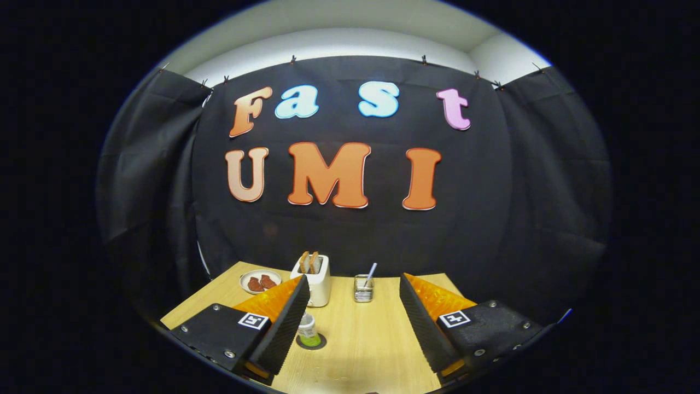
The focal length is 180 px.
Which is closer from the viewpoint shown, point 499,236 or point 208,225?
point 499,236

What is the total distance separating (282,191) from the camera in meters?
0.739

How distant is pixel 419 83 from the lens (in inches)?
23.76

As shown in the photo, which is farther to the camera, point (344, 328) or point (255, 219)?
point (255, 219)

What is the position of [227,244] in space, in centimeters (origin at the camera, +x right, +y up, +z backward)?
(-74.9, -27.1, -83.7)

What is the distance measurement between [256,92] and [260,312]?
42.96 inches

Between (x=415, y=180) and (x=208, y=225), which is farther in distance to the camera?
(x=208, y=225)

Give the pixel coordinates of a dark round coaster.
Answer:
(322, 341)

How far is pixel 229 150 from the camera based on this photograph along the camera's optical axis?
29.30 inches

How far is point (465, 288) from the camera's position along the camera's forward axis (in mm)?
735

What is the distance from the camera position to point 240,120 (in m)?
0.714

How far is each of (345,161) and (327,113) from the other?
0.266m

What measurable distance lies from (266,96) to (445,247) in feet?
4.020

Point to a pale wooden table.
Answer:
(366, 350)

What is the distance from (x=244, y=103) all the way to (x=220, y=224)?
80.1cm

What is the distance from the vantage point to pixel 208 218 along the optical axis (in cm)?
81.6

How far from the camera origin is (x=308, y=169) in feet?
2.321

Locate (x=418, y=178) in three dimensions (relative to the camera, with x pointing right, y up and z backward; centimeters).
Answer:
(25.3, 11.9, -67.7)

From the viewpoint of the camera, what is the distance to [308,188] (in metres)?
0.720
